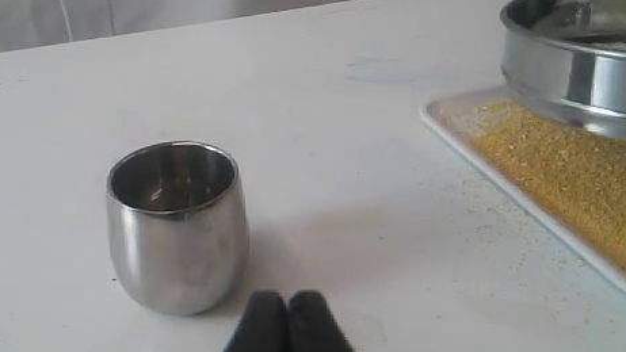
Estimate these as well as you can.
To fit around the small steel cup, the fingers should spread 2.8 inches.
Of the white tray and the small steel cup, the more distant from the viewpoint is the white tray.
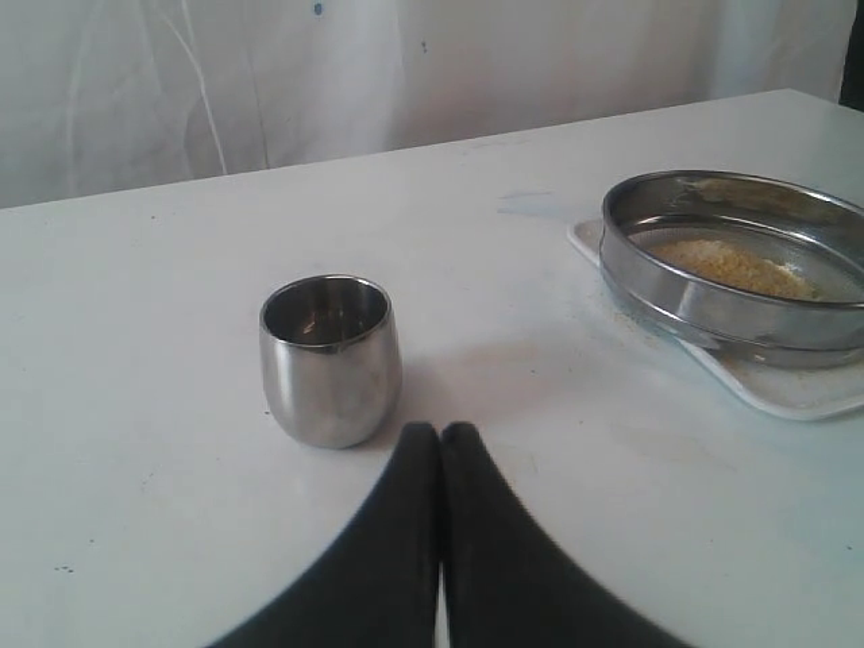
To fit around the steel cup, the fingers should spread 2.8 inches.
